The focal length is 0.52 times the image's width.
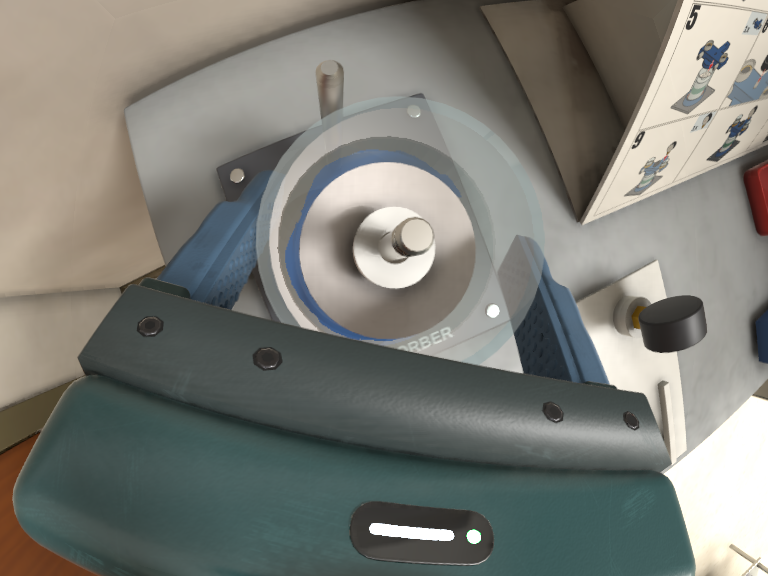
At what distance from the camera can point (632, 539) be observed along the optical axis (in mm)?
46

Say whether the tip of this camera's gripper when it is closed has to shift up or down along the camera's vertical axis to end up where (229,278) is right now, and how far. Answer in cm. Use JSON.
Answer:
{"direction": "down", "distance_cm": 2.2}

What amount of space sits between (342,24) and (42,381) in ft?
2.360

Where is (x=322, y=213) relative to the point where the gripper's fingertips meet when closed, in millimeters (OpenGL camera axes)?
(-30, 6, -7)

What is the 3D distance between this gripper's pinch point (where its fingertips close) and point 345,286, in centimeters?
3.3

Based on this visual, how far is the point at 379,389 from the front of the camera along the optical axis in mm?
61

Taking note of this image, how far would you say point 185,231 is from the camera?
9.69 inches

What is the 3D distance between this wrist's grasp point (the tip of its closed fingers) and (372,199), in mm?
18

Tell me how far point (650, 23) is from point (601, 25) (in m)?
0.053

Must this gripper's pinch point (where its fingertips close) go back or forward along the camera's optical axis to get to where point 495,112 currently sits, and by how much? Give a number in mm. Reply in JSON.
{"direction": "forward", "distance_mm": 114}

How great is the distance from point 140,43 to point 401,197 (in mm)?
206

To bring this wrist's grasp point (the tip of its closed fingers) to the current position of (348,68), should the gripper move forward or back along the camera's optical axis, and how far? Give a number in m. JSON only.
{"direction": "forward", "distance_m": 0.102}

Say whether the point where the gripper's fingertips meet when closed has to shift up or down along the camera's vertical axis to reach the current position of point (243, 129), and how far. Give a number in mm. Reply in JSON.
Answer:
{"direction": "up", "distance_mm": 84}

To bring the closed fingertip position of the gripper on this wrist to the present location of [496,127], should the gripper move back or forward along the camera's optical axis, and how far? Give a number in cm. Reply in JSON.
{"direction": "forward", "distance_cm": 11.5}

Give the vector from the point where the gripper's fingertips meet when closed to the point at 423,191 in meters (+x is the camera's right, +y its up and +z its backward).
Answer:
(0.011, 0.016, -0.010)

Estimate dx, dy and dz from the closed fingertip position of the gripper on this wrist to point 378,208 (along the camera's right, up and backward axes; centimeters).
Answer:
(-0.8, 0.8, -0.9)

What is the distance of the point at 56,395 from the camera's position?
0.518 m

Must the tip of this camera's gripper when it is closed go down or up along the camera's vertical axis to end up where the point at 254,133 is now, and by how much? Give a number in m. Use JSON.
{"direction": "up", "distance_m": 0.081}

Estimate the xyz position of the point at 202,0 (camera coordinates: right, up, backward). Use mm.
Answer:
(-111, 176, -181)

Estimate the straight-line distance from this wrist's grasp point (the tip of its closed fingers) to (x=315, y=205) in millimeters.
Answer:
35
